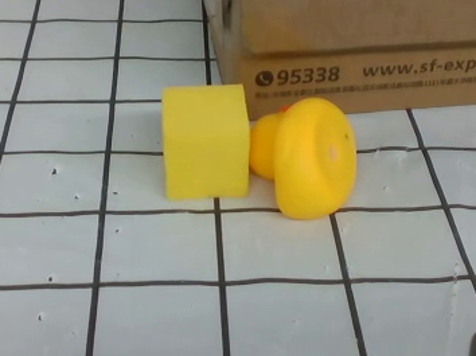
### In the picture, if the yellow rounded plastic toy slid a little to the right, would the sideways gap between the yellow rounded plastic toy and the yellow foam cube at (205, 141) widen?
yes

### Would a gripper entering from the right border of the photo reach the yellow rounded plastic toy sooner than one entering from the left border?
yes

